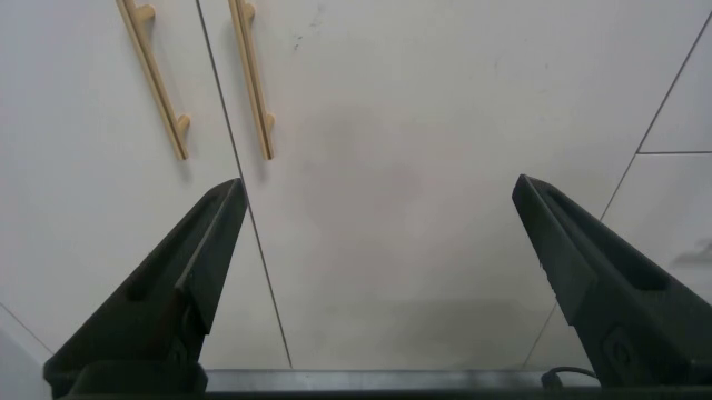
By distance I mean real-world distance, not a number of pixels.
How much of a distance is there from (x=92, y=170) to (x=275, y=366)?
45.2 centimetres

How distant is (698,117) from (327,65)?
345 mm

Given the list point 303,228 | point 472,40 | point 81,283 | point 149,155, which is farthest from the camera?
point 81,283

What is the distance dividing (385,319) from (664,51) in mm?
447

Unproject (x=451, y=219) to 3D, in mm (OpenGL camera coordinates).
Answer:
(111, -17, -415)

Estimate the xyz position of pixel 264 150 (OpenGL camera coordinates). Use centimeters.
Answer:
(-8.4, 5.1, -33.6)

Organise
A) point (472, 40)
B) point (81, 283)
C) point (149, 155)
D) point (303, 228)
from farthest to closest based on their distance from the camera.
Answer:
point (81, 283) > point (303, 228) > point (149, 155) > point (472, 40)

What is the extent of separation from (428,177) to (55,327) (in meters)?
0.637

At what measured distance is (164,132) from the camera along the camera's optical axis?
349mm

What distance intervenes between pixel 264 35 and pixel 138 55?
9.8 cm

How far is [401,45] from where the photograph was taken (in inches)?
11.53

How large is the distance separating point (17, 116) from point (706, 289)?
846 mm

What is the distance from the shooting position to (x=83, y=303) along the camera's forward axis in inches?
21.12

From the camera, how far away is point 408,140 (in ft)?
1.147

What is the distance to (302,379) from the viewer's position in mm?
751

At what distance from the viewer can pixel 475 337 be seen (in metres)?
0.580

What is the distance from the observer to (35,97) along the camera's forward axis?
32.7 centimetres

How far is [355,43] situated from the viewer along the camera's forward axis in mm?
293

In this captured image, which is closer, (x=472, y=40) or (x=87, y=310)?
(x=472, y=40)

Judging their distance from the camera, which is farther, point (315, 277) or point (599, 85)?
point (315, 277)

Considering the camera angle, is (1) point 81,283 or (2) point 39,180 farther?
(1) point 81,283

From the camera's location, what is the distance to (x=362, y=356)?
24.73 inches

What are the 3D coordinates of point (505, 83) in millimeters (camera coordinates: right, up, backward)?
(131, 105, -312)
